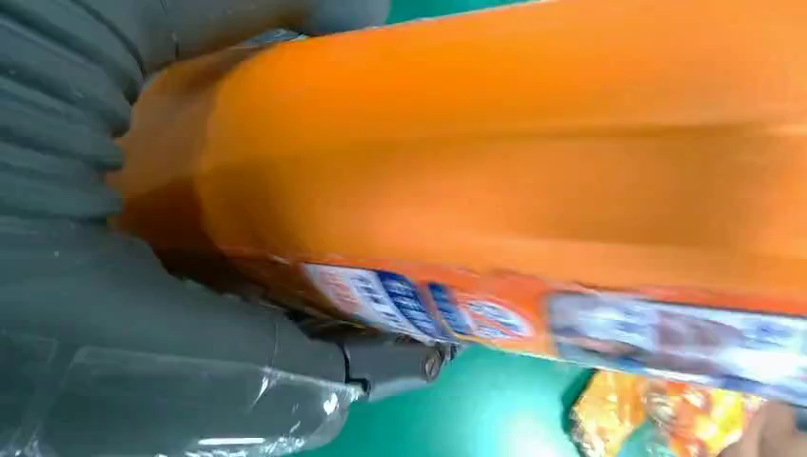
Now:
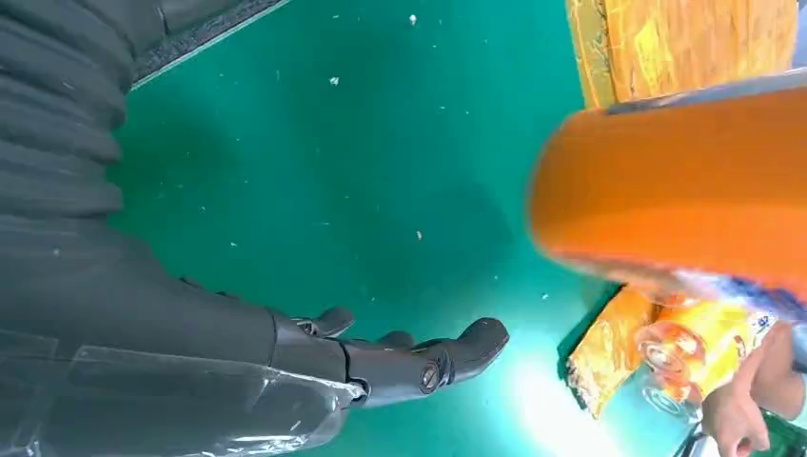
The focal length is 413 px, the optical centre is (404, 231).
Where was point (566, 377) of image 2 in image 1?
[570, 431]
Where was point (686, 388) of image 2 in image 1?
[693, 446]
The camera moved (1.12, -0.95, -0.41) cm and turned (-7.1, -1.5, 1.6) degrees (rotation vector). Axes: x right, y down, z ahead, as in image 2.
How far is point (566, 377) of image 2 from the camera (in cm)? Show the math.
Same point in image 1: (570, 431)
Lens distortion: small
With the camera's turn undone = (570, 431) rotated by (7.1, 1.5, -1.6) degrees = (579, 368)
Shift in x = 579 - 566 = 13 px
Pixels from centre = 579 - 404 = 175 px
Depth = (focal length * move right - pixels from centre * move ahead) / shift = (413 * 1.12 - 175 * (-0.41)) / 13 = (462.56 - (-71.75)) / 13 = 534.31 / 13 = 41.1 cm
